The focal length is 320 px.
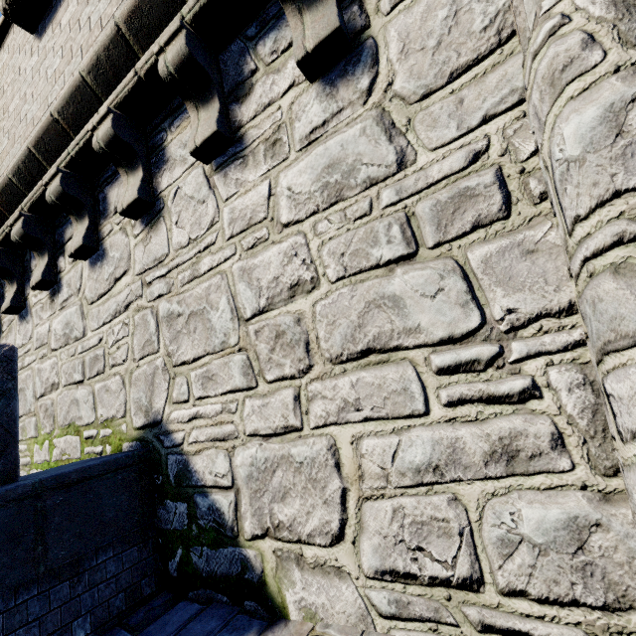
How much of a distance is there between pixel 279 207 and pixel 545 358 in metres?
1.68

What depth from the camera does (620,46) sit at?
1.04m

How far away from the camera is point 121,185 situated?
318 centimetres

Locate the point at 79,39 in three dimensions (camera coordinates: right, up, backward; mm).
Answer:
(-2270, 2659, -3033)

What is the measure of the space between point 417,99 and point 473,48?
31cm

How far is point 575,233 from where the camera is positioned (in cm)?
114

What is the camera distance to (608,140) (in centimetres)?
104

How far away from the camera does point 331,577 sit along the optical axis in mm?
1716

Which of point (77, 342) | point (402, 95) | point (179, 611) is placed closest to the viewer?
point (402, 95)

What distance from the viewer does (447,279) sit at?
1.52 metres

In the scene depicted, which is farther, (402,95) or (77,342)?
(77,342)

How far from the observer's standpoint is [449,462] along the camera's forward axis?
1.46m

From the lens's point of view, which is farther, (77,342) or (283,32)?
(77,342)

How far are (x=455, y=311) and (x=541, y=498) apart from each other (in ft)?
2.69

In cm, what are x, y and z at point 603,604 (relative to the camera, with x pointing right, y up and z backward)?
(104, -104, -116)

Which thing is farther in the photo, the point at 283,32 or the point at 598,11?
the point at 283,32

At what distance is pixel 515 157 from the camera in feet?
4.61

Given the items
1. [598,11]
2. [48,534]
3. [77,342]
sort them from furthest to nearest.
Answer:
[77,342], [48,534], [598,11]

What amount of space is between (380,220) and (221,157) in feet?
4.80

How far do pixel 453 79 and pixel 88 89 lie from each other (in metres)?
3.20

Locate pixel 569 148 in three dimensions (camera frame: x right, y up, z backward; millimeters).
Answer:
(883, 594, -1115)

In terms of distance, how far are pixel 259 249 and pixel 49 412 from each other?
11.4 feet

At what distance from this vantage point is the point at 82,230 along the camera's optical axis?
129 inches
